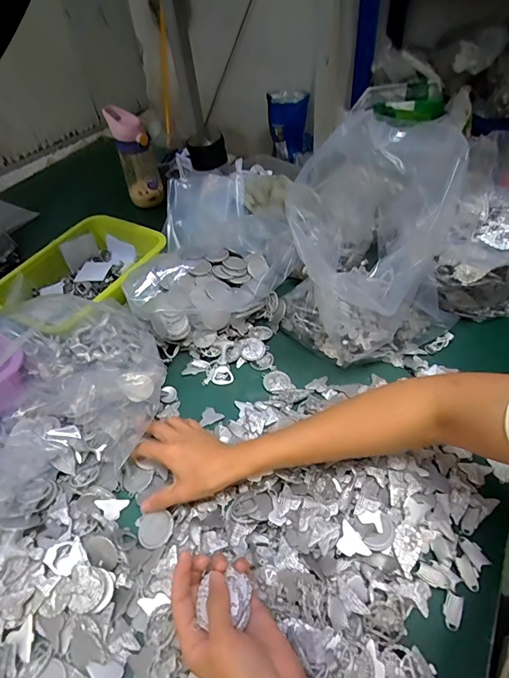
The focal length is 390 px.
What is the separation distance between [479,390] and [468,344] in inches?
12.73

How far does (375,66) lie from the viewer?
1.646m

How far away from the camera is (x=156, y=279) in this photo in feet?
1.533

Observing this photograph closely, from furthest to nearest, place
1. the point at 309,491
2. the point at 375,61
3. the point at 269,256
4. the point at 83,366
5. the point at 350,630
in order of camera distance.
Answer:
the point at 375,61 > the point at 269,256 > the point at 83,366 > the point at 309,491 > the point at 350,630

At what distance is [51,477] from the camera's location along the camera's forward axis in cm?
46.9

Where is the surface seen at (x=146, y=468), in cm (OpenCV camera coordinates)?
(-12.8, 15.4, 46.6)

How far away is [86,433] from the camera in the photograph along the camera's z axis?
0.494 m

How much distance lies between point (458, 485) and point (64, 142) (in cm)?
229.5

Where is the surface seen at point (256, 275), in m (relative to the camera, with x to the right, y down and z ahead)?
(0.002, -0.101, 0.624)

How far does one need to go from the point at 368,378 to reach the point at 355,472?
0.153 meters

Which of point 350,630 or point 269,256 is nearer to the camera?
point 350,630

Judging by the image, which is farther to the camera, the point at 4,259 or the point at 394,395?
the point at 4,259

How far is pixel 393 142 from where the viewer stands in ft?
1.439

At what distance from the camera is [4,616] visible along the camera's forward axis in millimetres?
363

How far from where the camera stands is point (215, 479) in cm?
39.0

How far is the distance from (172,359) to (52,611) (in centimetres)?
32.3

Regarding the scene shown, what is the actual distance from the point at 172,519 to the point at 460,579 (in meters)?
0.289

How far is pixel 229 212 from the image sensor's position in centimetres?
73.1

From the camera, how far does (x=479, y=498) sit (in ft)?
1.358

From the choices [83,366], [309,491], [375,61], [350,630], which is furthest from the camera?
[375,61]

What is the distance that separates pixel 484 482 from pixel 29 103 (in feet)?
7.396

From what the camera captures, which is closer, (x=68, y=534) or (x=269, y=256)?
(x=68, y=534)

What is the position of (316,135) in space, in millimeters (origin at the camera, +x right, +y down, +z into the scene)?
(128, -422, 811)
